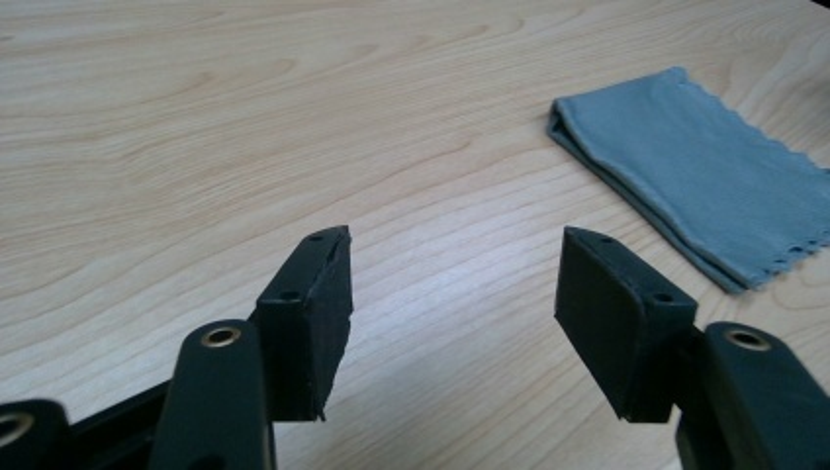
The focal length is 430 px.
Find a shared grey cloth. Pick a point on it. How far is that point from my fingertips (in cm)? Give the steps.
Where the fingertips would meet: at (451, 263), depth ≈ 11.4 cm
Shared grey cloth: at (731, 192), depth ≈ 20.1 cm
Ahead = object depth - fingertip depth = 20.1 - 11.4 = 8.7 cm
Right of the fingertips ≈ 14.1 cm
Down from the fingertips ≈ -2.8 cm
Straight-line distance = √(ahead² + right² + down²) = √(8.7² + 14.1² + (-2.8)²) = 16.8 cm
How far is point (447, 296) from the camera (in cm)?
14.7
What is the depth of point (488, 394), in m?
0.127
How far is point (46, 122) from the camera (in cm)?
17.2
